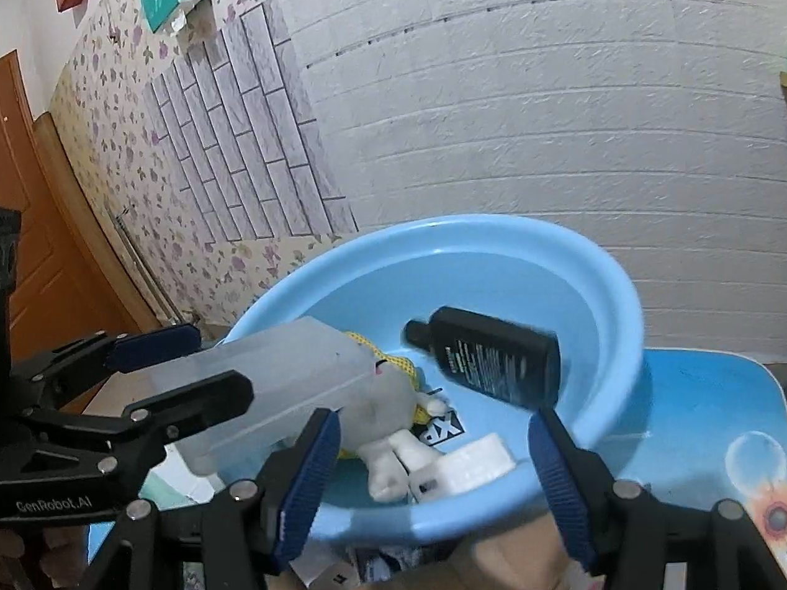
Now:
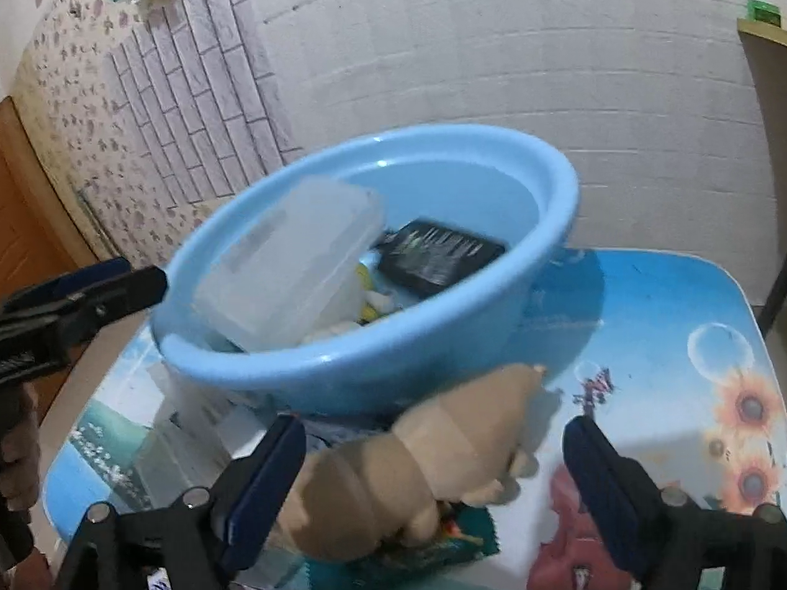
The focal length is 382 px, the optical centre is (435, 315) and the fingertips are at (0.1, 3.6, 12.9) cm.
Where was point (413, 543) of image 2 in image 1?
out of view
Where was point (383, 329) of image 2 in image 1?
[451, 510]
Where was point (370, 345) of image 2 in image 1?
[438, 524]
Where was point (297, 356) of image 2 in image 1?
[367, 519]
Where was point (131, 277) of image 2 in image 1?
[209, 386]
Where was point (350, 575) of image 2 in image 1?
out of view
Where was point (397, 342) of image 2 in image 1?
[464, 523]
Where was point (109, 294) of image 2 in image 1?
[182, 411]
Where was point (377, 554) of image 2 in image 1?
out of view
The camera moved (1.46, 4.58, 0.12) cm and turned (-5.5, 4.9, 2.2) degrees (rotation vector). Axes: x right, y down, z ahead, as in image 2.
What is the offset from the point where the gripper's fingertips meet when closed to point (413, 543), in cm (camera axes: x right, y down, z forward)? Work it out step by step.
In image 1: out of view, so can't triangulate
Estimated depth ≈ 13.3 cm
Right of the camera ≈ -0.9 cm
Down from the camera ≈ 9.2 cm
From the fingertips = (right, down, depth) - fingertips = (-0.9, 9.2, 13.3) - (0.1, 3.6, 12.9) = (-1.0, 5.6, 0.4) cm
Would closing now pinch that exact spot? no
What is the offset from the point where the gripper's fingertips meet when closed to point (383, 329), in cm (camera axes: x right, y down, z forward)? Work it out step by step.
In image 1: (451, 510)
Lens distortion: too large to triangulate
Estimated depth ≈ 11.5 cm
Right of the camera = (x - centre x) · depth / focal length = (383 - 435) · 11.5 / 382 = -1.6 cm
Down from the camera = (y - centre y) · depth / focal length = (329 - 315) · 11.5 / 382 = 0.4 cm
From the fingertips = (right, down, depth) - fingertips = (-1.6, 0.4, 11.5) - (0.1, 3.6, 12.9) = (-1.7, -3.2, -1.4) cm
Would closing now pinch that exact spot? no
